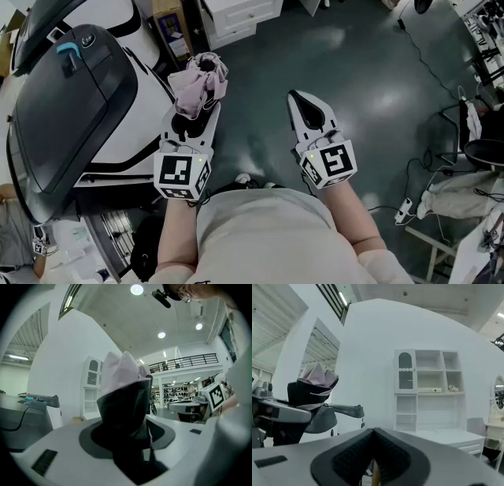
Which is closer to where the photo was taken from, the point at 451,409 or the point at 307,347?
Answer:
the point at 451,409
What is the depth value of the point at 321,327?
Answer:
4.7 ft
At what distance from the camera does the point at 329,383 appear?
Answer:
0.7 ft
